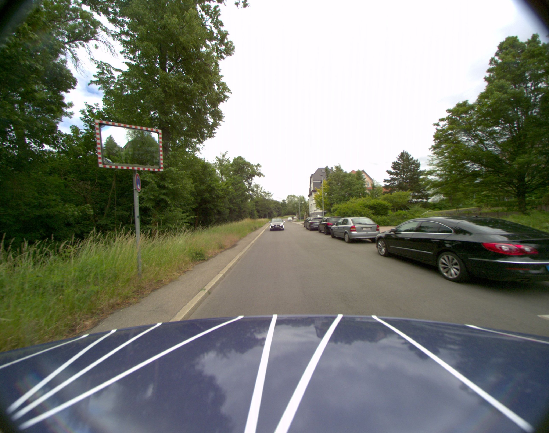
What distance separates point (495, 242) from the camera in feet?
11.7

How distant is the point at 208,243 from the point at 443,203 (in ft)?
161

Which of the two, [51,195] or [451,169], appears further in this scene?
[451,169]

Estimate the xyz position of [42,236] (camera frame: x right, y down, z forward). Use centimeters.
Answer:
(-1144, 88, 948)

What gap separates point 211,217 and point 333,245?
825 inches

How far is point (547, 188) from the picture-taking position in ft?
35.9

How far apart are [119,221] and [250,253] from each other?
12.9 meters

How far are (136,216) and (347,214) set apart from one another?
2094 centimetres

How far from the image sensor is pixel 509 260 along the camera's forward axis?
11.0ft

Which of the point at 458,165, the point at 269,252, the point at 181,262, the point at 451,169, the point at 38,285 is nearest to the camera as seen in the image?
the point at 38,285

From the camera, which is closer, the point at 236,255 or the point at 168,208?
the point at 236,255

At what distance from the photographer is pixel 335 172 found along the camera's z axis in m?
38.8

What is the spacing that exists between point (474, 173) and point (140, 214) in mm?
25908

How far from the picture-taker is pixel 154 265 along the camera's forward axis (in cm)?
487

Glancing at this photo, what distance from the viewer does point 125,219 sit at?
15.9 metres

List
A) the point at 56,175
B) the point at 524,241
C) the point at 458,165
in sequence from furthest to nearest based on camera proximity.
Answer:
the point at 56,175 → the point at 458,165 → the point at 524,241

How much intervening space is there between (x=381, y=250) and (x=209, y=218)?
24121 mm

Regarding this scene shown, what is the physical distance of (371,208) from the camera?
74.9 feet

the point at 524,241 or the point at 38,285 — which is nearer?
the point at 38,285

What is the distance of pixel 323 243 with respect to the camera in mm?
11598

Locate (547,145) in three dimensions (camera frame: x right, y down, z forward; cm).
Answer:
(1436, -386, 1018)

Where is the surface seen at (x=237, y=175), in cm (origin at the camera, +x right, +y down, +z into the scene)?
(-954, -1080, 4806)

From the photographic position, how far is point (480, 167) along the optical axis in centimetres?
1410
